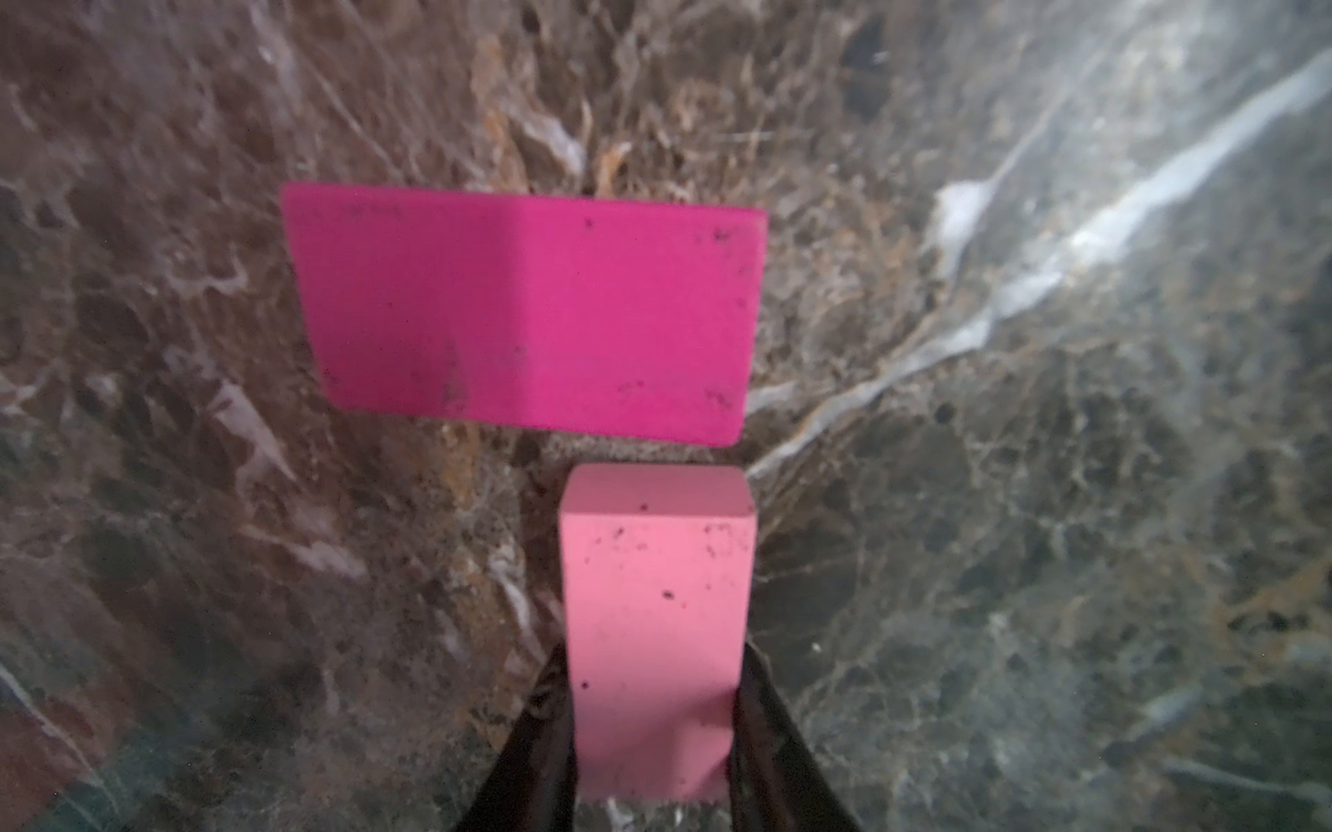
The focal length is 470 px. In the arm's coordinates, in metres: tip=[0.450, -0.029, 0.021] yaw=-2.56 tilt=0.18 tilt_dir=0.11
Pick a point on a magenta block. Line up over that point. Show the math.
Magenta block: at (527, 316)
Where the gripper would land: (654, 667)
Gap right in the image ~ -0.015 m
Gap up in the image ~ 0.071 m
Image right, in the arm's axes = (cos(yaw), sin(yaw)) = (cos(-2.56), sin(-2.56)) = (-0.836, -0.549)
Image up, in the arm's axes = (-sin(yaw), cos(yaw)) = (0.549, -0.836)
Move = gap right * image right + gap up * image up = -0.015 * (-0.836, -0.549) + 0.071 * (0.549, -0.836) = (0.052, -0.051) m
New position = tip + move = (0.450, -0.029) + (0.052, -0.051) = (0.502, -0.080) m
Distance to move = sqrt(0.052**2 + (-0.051)**2) = 0.073 m
Lined up before the move (within 0.02 m)? 0.073 >= 0.02, so no
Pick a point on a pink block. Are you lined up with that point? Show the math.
Pink block: at (653, 612)
Where the gripper would land: (654, 667)
Gap right in the image ~ 0.002 m
Gap up in the image ~ 0.026 m
Image right, in the arm's axes = (cos(yaw), sin(yaw)) = (cos(-2.56), sin(-2.56)) = (-0.836, -0.549)
Image up, in the arm's axes = (-sin(yaw), cos(yaw)) = (0.549, -0.836)
Move = gap right * image right + gap up * image up = 0.002 * (-0.836, -0.549) + 0.026 * (0.549, -0.836) = (0.013, -0.023) m
New position = tip + move = (0.450, -0.029) + (0.013, -0.023) = (0.463, -0.052) m
Distance to move = sqrt(0.013**2 + (-0.023)**2) = 0.026 m
Lined up (within 0.02 m)? 0.026 >= 0.02, so no
